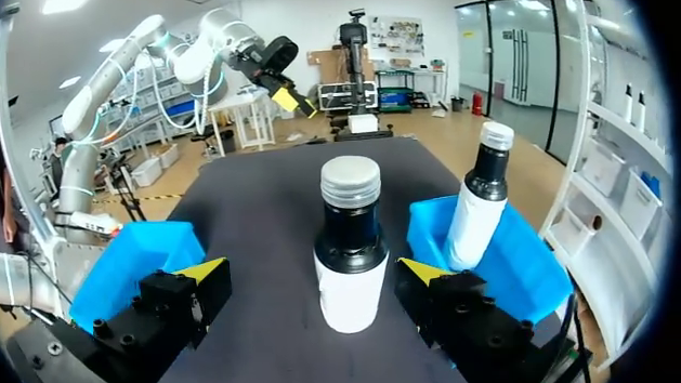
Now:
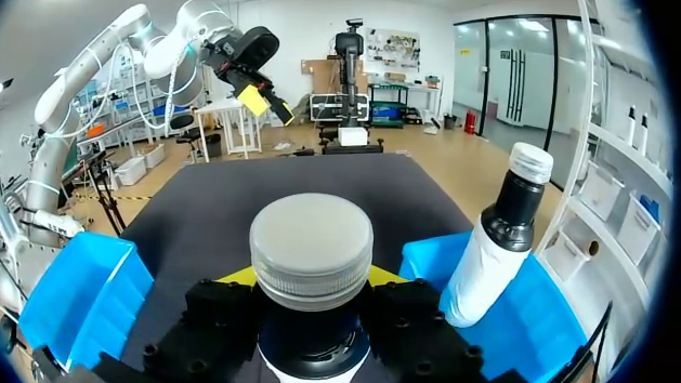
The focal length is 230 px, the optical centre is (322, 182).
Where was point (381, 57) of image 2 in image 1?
[385, 44]
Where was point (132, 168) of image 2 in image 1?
[148, 169]
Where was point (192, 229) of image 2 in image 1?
[232, 211]
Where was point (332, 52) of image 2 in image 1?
[337, 42]
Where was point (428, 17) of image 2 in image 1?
[428, 2]
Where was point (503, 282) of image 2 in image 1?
[490, 230]
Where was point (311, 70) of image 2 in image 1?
[317, 61]
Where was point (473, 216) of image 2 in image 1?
hidden
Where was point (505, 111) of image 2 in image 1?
[510, 92]
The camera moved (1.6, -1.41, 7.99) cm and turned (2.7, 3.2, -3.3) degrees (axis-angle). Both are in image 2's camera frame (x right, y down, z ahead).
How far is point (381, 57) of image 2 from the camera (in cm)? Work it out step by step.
In image 1: (385, 44)
Lens distortion: too large to triangulate
Depth by eye: about 377.5 cm
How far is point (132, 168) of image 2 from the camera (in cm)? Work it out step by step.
In image 1: (148, 169)
Lens distortion: too large to triangulate
Depth by eye: about 204.0 cm
